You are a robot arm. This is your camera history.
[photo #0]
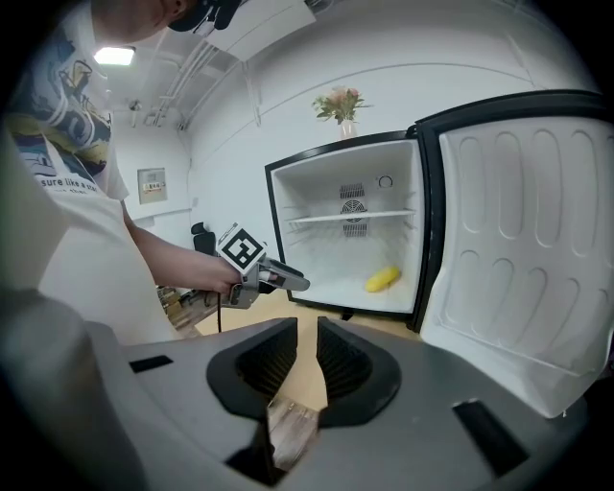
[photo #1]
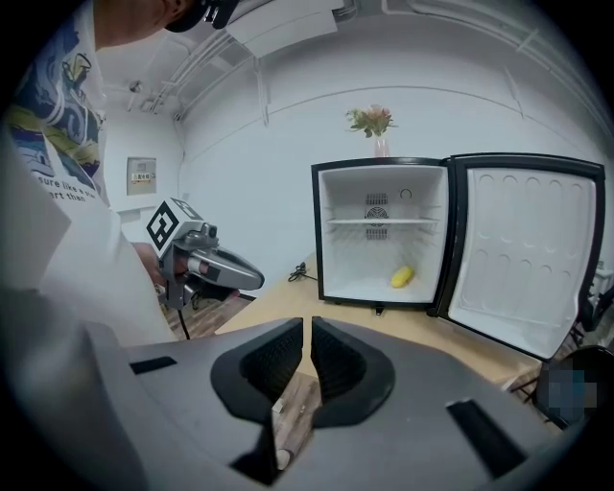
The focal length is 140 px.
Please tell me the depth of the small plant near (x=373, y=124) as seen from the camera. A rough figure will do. approximately 0.42 m
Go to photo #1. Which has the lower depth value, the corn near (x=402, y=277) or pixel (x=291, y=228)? the corn near (x=402, y=277)
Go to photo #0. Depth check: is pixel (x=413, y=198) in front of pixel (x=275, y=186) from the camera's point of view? yes
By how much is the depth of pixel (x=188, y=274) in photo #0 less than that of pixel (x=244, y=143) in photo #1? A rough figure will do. 1.07 m
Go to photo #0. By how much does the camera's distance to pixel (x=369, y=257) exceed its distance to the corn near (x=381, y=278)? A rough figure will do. approximately 0.10 m
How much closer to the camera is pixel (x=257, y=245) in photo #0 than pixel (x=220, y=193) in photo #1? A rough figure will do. 1.30 m
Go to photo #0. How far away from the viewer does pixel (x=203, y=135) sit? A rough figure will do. approximately 1.61 m
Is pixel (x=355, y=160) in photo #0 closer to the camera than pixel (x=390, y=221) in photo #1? yes
